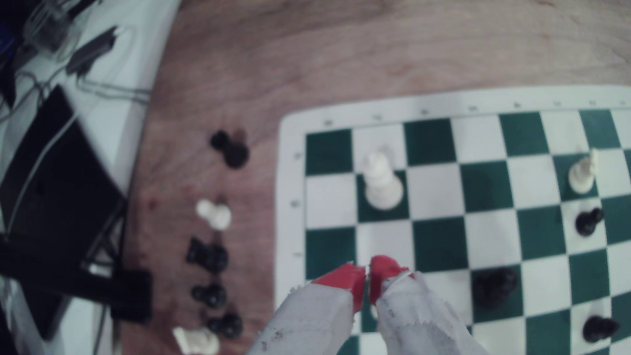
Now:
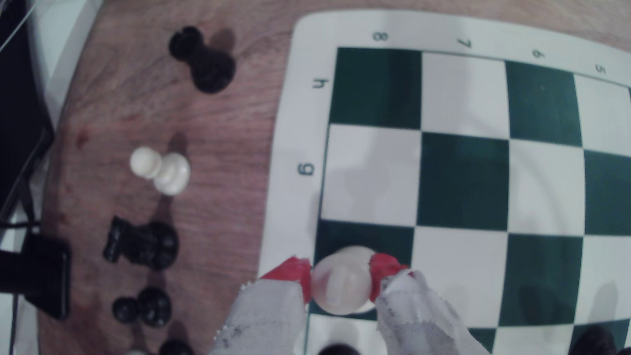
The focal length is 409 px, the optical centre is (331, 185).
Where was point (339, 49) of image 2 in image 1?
[306, 135]
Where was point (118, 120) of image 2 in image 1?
[178, 190]
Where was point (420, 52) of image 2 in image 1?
[351, 129]
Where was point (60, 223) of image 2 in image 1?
[142, 259]
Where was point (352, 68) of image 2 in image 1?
[315, 144]
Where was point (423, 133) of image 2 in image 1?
[356, 175]
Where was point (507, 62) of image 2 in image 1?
[403, 124]
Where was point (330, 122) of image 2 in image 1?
[306, 176]
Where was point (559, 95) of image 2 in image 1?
[439, 135]
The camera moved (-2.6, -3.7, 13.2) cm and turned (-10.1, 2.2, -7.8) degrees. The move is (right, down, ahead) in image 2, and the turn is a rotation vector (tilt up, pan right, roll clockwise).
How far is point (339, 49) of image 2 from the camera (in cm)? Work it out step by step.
In image 1: (306, 135)
Lens distortion: too large to triangulate
Depth by eye ≈ 17.3 cm
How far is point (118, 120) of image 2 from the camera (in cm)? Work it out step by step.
In image 1: (178, 190)
Lens distortion: too large to triangulate
Depth by eye ≈ 18.8 cm
